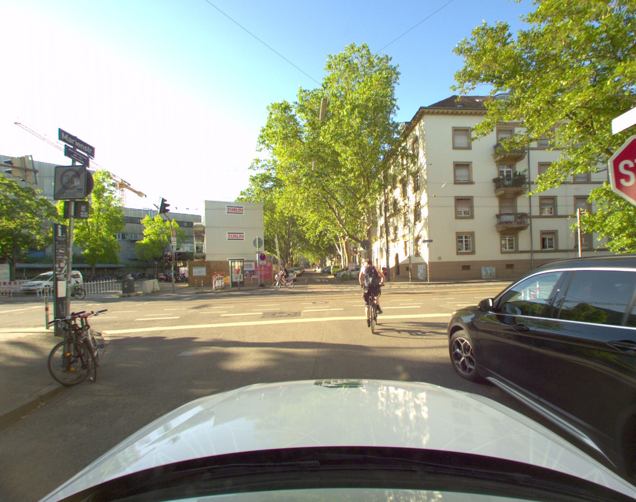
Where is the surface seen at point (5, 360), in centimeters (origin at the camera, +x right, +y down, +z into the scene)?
(-574, 201, 565)

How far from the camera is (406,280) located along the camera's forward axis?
2632cm

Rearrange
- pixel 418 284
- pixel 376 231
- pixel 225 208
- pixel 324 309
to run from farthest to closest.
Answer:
pixel 376 231, pixel 225 208, pixel 418 284, pixel 324 309

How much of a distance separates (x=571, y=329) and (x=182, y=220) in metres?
81.5

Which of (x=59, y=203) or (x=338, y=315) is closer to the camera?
(x=59, y=203)

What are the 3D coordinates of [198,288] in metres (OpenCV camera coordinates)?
(-10.99, 3.43, 27.68)

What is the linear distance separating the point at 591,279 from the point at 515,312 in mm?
1112

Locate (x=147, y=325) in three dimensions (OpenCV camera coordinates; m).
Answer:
(-5.24, 2.30, 9.29)

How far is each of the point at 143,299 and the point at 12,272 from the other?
19019 mm

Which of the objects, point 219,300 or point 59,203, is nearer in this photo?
point 59,203

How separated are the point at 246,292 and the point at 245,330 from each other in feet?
48.5

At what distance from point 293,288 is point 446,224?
1451 centimetres

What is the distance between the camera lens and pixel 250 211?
3318 cm

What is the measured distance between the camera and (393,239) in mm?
36400

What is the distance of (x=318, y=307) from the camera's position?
37.5 feet

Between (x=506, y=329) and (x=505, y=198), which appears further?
(x=505, y=198)

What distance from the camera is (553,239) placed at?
88.0 ft

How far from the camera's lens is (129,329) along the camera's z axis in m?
8.89

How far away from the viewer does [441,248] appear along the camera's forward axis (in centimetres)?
2587

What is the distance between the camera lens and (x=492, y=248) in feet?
85.2

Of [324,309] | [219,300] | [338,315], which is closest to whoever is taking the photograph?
[338,315]

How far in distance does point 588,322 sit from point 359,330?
17.3ft

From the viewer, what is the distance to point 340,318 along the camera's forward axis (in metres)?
8.81
